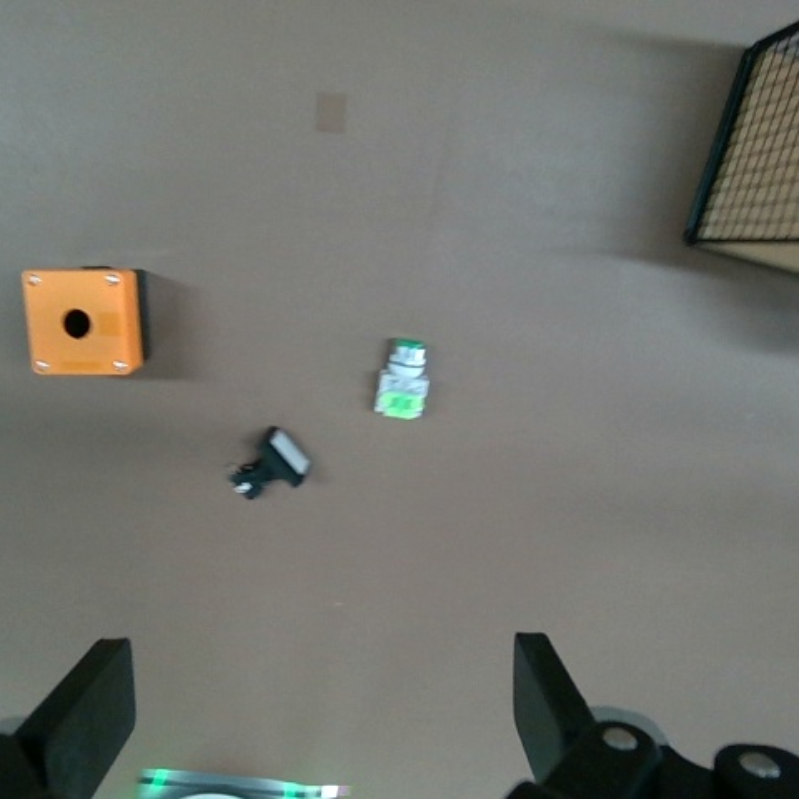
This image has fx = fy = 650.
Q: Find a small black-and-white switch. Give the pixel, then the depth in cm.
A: (273, 465), 54.0 cm
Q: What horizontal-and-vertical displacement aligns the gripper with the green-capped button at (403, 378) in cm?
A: right by 3.9 cm, up by 5.3 cm
